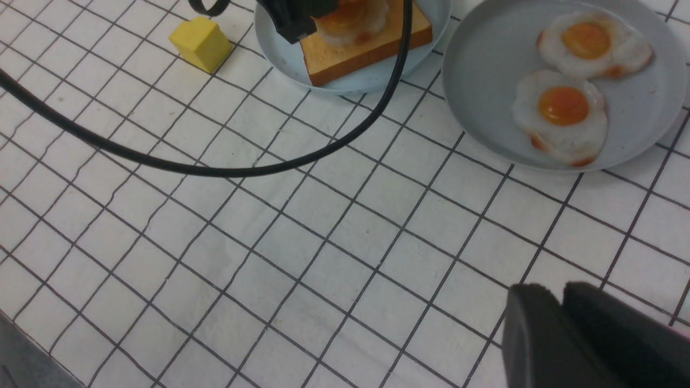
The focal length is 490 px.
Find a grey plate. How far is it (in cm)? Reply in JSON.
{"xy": [492, 55], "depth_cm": 43.4}
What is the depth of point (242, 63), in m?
0.481
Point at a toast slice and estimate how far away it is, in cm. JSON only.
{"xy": [331, 61], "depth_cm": 44.1}
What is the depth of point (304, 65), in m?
0.465
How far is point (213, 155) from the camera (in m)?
0.448
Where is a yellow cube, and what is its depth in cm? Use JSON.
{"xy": [197, 38], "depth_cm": 45.6}
